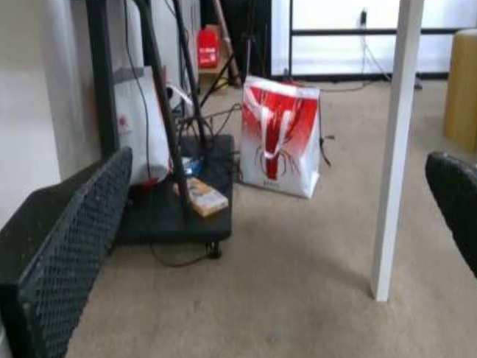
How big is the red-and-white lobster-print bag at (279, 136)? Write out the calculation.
True size ~ 28.7 cm
Edges: (242, 135), (319, 138)
Size in the image = sqrt((319 - 242)**2 + (138 - 135)**2) = 77 px
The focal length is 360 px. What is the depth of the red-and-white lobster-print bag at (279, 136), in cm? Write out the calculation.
Depth = focal length * true size / size in the image = 360 * 28.7 / 77 = 134.2 cm
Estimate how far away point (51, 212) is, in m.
0.078
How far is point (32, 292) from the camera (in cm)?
6.3
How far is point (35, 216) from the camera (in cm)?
7.8
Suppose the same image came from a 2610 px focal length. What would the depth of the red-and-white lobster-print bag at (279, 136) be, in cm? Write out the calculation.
Depth = focal length * true size / size in the image = 2610 * 28.7 / 77 = 972.8 cm
